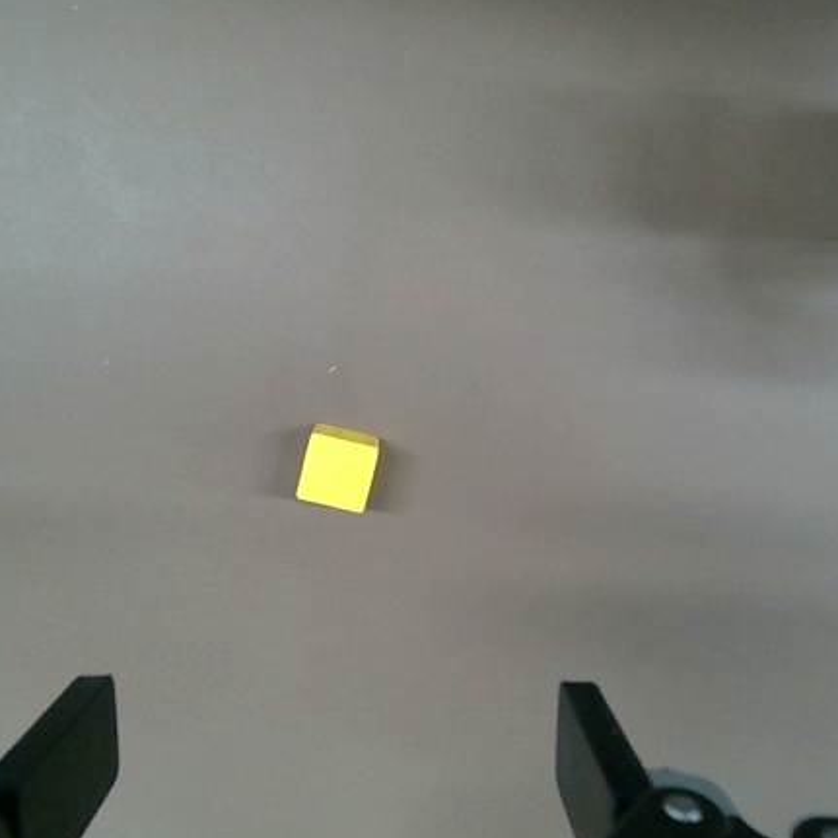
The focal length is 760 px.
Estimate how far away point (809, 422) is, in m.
0.578
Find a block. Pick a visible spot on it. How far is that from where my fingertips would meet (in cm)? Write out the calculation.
Where the fingertips would meet: at (344, 700), depth ≈ 16.4 cm
Block: at (339, 469), depth ≈ 53.5 cm
Ahead = object depth - fingertip depth = 53.5 - 16.4 = 37.1 cm
Right of the fingertips ≈ -2.8 cm
Down from the fingertips ≈ -3.0 cm
Straight-line distance = √(ahead² + right² + down²) = √(37.1² + (-2.8)² + (-3.0)²) = 37.3 cm
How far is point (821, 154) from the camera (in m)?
0.550
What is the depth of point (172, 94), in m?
0.551
